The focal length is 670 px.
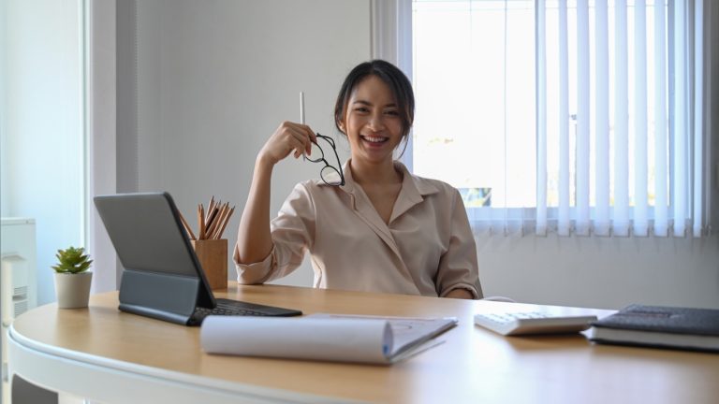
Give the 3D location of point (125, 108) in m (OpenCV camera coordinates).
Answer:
(-0.94, -0.38, 2.71)

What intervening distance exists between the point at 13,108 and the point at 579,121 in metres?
2.18

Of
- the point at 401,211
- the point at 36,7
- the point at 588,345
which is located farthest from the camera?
the point at 36,7

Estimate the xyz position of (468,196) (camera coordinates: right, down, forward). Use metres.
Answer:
(0.48, -0.02, 2.95)

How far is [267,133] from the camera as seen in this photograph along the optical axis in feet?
10.0

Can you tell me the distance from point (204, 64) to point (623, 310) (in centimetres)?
248

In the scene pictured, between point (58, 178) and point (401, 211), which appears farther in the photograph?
point (58, 178)

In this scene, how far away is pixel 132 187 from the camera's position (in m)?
2.73

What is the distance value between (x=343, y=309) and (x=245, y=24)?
215 centimetres

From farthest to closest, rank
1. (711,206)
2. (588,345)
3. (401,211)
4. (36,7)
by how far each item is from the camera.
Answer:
(711,206) → (36,7) → (401,211) → (588,345)

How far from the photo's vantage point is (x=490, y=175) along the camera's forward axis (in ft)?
9.68

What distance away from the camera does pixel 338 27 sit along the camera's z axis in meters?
3.02

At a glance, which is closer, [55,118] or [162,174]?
[55,118]

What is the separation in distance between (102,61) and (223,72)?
0.64m

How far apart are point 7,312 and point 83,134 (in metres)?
0.72

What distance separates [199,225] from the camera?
5.18 ft

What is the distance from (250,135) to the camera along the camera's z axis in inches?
121

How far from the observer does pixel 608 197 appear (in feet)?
9.34

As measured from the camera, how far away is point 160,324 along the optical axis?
109 centimetres

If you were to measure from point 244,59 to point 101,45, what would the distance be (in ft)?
2.29

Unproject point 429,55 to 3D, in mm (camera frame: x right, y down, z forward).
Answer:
(310, -652, 2982)

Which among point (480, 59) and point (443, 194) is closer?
point (443, 194)

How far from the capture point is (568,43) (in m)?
2.90
